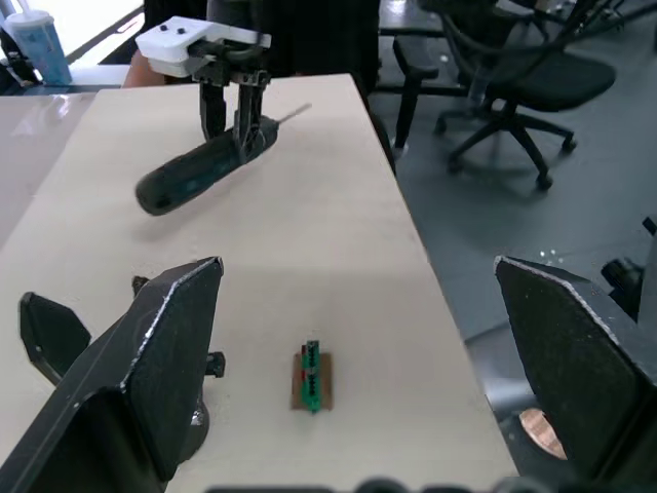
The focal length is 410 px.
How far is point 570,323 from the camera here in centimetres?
7.2

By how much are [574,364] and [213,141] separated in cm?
35.7

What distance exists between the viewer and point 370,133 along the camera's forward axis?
49.9cm

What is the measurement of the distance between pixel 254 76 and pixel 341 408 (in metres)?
0.26

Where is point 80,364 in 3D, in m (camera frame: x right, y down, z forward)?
(-0.038, 0.019, 0.062)

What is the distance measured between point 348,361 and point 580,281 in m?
0.23

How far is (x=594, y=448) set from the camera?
66mm

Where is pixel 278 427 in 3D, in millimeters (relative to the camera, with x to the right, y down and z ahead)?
(-30, 116, 252)

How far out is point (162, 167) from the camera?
0.35 m

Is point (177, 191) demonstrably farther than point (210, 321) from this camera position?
Yes

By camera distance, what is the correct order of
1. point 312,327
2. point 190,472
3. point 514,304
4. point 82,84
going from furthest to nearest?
1. point 82,84
2. point 312,327
3. point 190,472
4. point 514,304

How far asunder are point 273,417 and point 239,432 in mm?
23

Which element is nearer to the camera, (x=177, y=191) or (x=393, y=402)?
(x=393, y=402)

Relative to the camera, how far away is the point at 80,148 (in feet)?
1.64

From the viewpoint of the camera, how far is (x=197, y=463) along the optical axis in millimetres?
239

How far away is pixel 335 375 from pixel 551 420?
208 mm

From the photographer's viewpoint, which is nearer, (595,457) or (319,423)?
(595,457)

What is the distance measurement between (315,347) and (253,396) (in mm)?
52

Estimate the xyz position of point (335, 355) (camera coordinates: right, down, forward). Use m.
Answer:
(0.006, 0.080, 0.286)

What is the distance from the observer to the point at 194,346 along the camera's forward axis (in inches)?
3.16

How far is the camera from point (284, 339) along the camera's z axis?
29.7 cm

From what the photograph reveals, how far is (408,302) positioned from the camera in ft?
1.04

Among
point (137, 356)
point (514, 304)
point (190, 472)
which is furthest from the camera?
point (190, 472)
